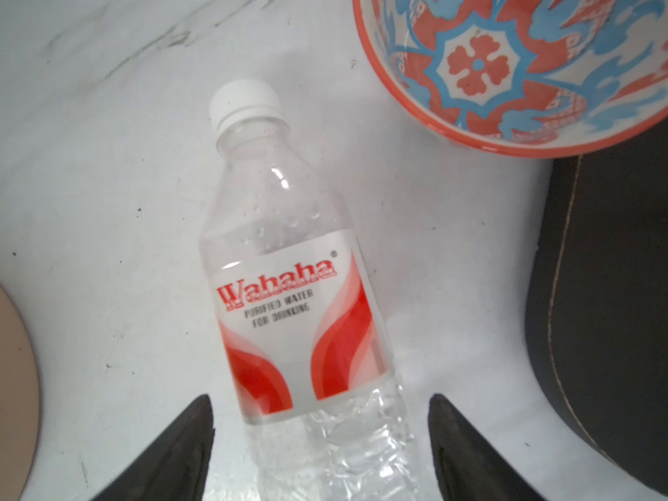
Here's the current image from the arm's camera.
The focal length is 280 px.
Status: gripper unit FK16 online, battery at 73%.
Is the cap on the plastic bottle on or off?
The cap is on the bottle.
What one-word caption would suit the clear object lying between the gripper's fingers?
Bottle
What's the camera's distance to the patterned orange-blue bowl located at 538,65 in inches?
The patterned orange-blue bowl located at 538,65 appears at a camera distance of 5.5in.
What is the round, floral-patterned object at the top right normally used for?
It is normally used for holding or serving food.
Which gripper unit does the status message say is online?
Unit FK16
